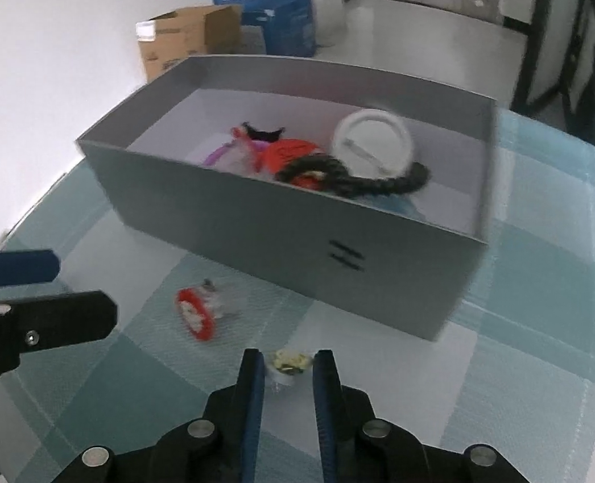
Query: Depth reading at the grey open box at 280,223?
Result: 0.12 metres
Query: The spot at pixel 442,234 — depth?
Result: 0.09 metres
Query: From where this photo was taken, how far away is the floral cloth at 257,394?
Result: No floral cloth in view
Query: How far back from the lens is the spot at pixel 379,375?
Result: 0.12 metres
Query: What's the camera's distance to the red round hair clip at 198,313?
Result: 0.13 metres
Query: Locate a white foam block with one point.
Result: Not visible
